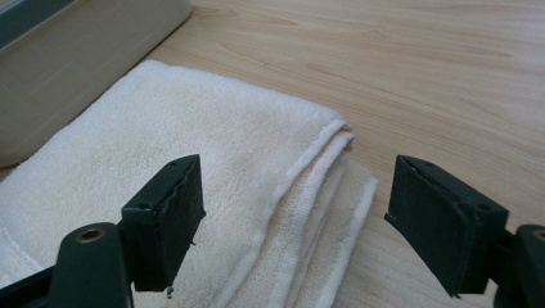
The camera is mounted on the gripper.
Question: distance from camera to the point at x=428, y=179? (Unit: centimeters)
Answer: 8 centimetres

Question: In terms of distance to the camera, which is greater: the point at x=226, y=96 or the point at x=454, y=108?
Answer: The point at x=454, y=108

Question: Depth estimate for the point at x=345, y=289, please. (Unit: centimeters)
Answer: 14 centimetres

Question: Depth of the point at x=167, y=31 from the viewer? (Unit: centimeters)
Answer: 28 centimetres

Question: What is the true 3D distance from the point at x=428, y=179 to the point at x=215, y=189? (Unit: centimeters)
Answer: 9 centimetres

Question: Please report the distance between the lens and the point at x=215, y=189. (Unit: centimeters)
Answer: 13 centimetres

